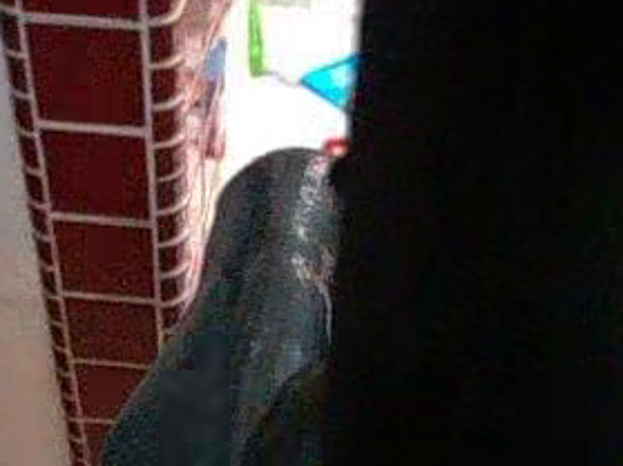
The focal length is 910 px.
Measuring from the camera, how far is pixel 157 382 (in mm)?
70

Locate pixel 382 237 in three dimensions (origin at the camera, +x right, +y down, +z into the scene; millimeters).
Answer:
(4, 0, 48)

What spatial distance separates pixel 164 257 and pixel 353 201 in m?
0.381

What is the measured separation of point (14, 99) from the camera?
1.220 ft

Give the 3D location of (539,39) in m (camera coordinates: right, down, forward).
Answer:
(0.010, -0.009, 0.041)

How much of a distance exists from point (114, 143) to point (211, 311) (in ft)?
1.043

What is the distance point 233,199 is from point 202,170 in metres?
0.356

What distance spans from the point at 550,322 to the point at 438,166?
1.0 centimetres

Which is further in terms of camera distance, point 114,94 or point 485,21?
point 114,94

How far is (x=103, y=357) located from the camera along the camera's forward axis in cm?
47.1

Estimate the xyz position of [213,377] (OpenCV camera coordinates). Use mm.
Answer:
(-7, 11, 68)

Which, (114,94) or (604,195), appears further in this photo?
(114,94)

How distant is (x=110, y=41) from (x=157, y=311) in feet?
0.480

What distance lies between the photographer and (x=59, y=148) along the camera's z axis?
38.5 cm

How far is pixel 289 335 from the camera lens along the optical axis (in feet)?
0.227

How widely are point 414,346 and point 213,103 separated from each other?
0.424 m

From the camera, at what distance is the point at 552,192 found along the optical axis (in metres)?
0.044

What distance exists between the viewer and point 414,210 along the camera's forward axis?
4.6cm

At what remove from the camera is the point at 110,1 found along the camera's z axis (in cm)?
33.7

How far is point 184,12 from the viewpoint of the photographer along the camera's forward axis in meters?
0.359
